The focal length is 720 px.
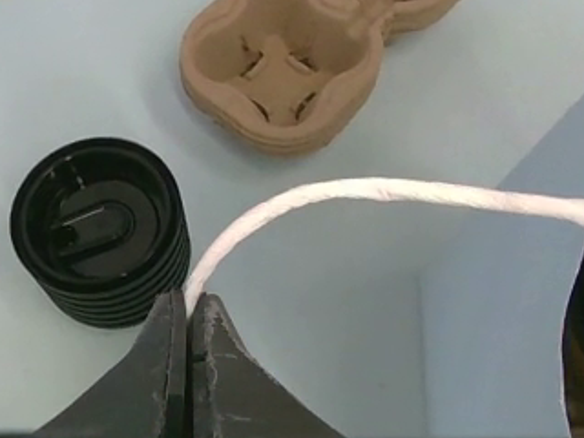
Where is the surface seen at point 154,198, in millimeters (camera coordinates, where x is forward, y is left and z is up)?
(376, 74, 11)

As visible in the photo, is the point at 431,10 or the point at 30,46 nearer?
the point at 431,10

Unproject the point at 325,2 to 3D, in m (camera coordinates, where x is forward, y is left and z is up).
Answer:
(0.427, -0.019, 0.128)

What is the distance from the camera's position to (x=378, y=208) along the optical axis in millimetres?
450

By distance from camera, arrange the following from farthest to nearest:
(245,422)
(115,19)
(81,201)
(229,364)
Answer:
(115,19) > (81,201) > (229,364) > (245,422)

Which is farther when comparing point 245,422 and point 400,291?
point 400,291

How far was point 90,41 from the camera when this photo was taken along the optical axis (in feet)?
1.599

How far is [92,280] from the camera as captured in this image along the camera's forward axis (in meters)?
0.350

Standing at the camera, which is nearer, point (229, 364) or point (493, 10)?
point (229, 364)

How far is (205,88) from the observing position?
40.5 cm

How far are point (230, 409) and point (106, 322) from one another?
1.064 ft

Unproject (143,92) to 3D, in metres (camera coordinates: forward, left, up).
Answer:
(0.474, 0.101, 0.086)

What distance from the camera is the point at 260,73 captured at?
1.494 feet

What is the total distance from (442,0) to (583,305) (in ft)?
0.676

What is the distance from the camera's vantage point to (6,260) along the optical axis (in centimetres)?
42.7

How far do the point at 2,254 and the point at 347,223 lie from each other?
8.49 inches

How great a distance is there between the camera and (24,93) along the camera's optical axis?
470mm

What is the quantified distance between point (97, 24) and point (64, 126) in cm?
8.4

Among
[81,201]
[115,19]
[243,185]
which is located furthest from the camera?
[115,19]

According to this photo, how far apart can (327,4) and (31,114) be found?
20.7 cm

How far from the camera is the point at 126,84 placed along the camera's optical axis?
47.5cm

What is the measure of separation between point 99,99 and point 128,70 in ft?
0.096

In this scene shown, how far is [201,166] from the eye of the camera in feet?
1.495
